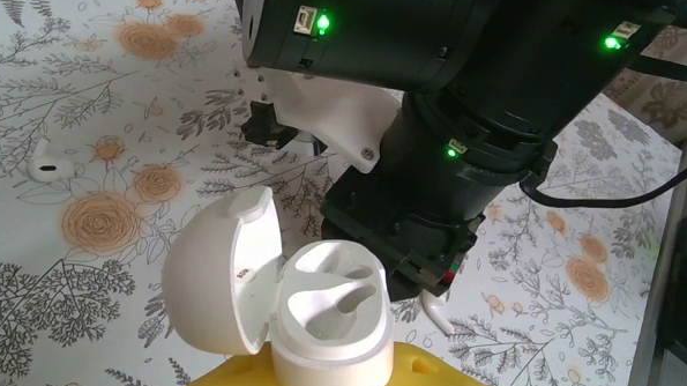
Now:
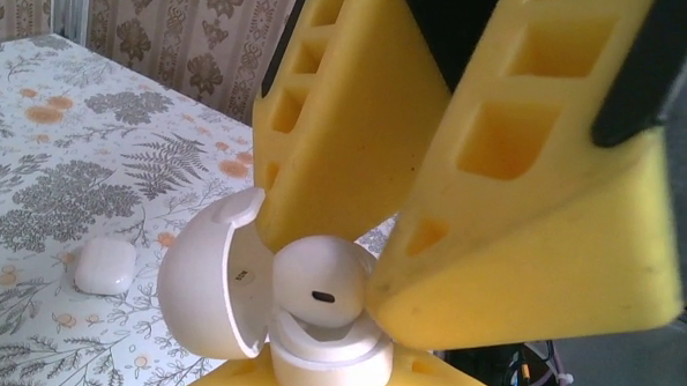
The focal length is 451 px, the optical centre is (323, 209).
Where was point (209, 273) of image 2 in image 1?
moved
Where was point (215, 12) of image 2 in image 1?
out of view
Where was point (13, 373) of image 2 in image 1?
[245, 149]
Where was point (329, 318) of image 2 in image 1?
moved
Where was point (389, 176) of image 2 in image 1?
out of view
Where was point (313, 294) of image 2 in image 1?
moved
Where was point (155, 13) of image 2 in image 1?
out of view
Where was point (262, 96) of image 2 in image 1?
moved
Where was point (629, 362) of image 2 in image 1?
out of view
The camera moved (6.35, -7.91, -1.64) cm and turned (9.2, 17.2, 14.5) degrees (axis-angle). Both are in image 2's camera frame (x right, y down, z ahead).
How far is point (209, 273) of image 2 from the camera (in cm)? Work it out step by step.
In image 1: it moved, so can't triangulate
Depth by eye ≈ 6.4 cm
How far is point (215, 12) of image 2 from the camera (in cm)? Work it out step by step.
In image 1: out of view, so can't triangulate
Depth by eye ≈ 71.7 cm
